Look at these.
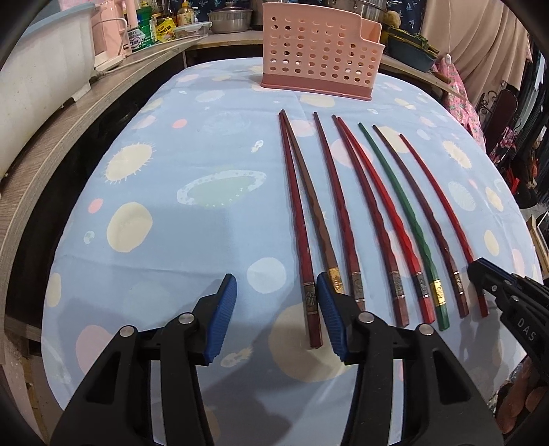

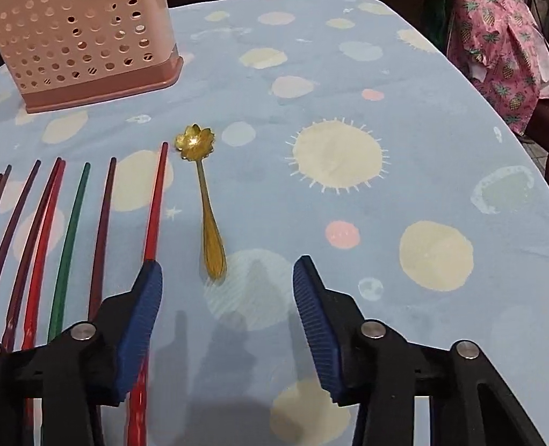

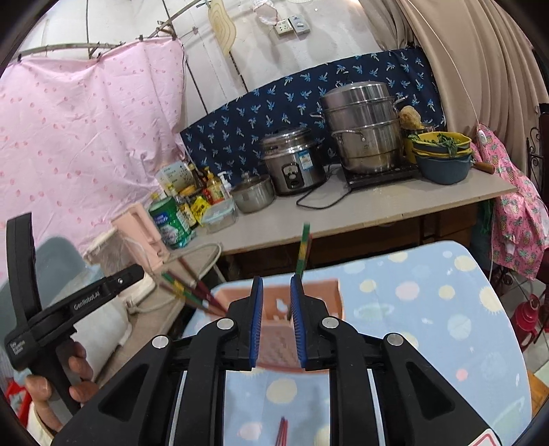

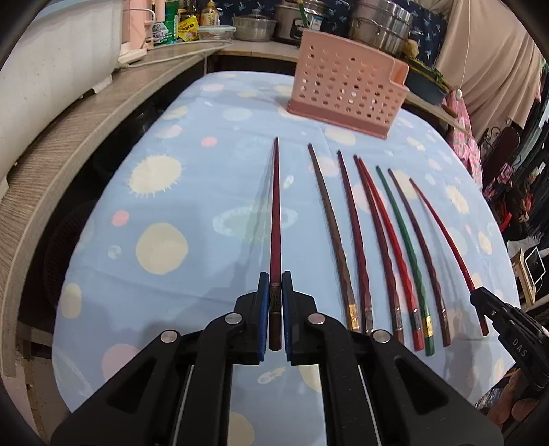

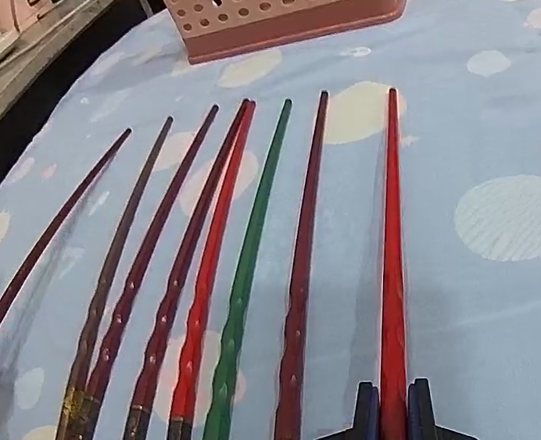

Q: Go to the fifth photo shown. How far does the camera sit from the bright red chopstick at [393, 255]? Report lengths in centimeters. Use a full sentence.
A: Along the camera's viewing axis, the bright red chopstick at [393, 255] is 17.0 centimeters out.
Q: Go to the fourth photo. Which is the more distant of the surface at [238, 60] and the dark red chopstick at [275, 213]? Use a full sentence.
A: When the surface at [238, 60] and the dark red chopstick at [275, 213] are compared by camera distance, the farther is the surface at [238, 60].
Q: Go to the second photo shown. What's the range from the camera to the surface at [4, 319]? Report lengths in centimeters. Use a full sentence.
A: The surface at [4, 319] lies at roughly 15.1 centimeters from the camera.
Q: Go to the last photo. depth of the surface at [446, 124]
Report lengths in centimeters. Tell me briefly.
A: The surface at [446, 124] sits 21.9 centimeters from the camera.
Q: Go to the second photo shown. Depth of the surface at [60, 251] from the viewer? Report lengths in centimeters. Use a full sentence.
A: The photo places the surface at [60, 251] at a depth of 18.0 centimeters.
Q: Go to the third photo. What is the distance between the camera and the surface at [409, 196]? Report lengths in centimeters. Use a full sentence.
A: Relative to the camera, the surface at [409, 196] sits at a depth of 55.7 centimeters.
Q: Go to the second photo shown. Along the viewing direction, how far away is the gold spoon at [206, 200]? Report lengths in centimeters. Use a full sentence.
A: The camera sees the gold spoon at [206, 200] at a depth of 19.9 centimeters.
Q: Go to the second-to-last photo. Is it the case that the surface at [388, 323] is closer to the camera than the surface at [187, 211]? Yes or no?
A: yes
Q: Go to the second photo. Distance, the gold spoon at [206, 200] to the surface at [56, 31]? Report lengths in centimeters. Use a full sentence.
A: The Euclidean distance from the gold spoon at [206, 200] to the surface at [56, 31] measures 21.2 centimeters.
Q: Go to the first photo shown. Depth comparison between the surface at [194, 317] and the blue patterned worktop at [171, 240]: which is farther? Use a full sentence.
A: Between the surface at [194, 317] and the blue patterned worktop at [171, 240], the object deeper in the scene is the blue patterned worktop at [171, 240].
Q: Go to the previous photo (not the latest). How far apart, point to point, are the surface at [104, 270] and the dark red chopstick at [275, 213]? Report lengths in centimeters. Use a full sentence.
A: The distance of the surface at [104, 270] from the dark red chopstick at [275, 213] is about 16.3 centimeters.
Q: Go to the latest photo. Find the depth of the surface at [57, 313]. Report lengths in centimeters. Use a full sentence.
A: From where the picture was taken, the surface at [57, 313] is about 24.8 centimeters away.
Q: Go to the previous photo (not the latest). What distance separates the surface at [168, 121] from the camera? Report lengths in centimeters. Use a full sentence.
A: The camera sees the surface at [168, 121] at a depth of 25.8 centimeters.
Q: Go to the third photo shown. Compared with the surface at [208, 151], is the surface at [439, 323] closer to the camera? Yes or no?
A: yes
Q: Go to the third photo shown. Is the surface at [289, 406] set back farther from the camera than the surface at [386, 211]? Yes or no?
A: no
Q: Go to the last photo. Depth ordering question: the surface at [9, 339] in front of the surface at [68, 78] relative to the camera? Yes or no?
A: yes
